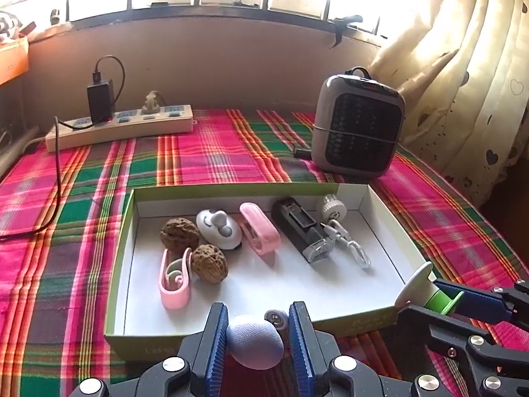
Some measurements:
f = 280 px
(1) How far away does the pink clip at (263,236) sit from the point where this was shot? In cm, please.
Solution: 22.5 centimeters
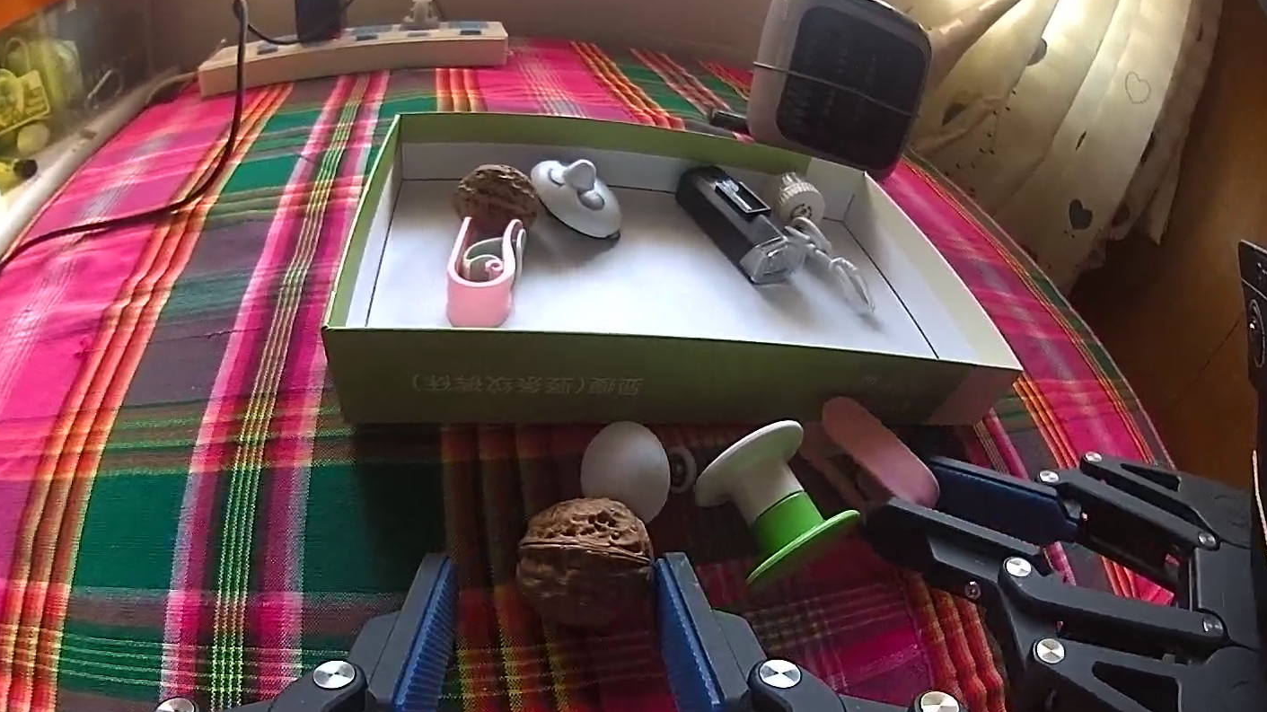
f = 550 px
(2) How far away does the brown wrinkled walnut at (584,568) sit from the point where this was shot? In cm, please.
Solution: 11.2 centimeters
